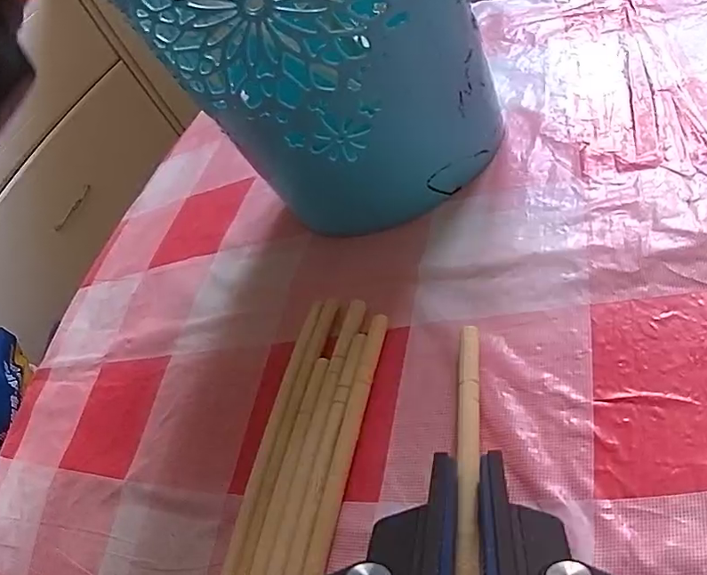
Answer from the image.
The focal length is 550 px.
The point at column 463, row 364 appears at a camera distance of 14.8cm.
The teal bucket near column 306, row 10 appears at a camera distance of 14.3cm.
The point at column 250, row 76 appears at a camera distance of 16.0cm.
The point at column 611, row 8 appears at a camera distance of 25.0cm.
